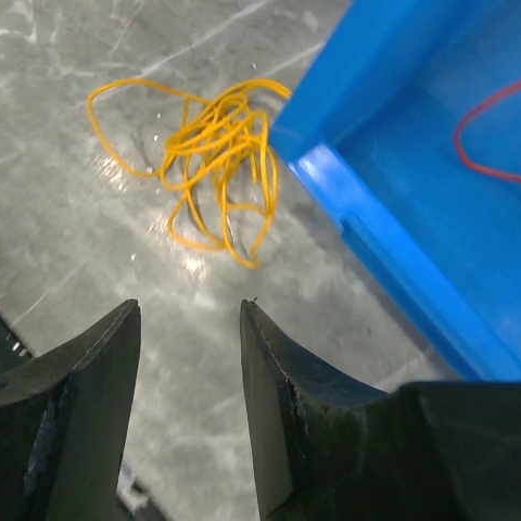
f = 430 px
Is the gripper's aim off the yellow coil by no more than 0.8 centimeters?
no
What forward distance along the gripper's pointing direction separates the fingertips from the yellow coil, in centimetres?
8.7
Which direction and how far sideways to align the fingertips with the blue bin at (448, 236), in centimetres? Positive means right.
10.9
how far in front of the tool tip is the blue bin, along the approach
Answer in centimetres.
4.3
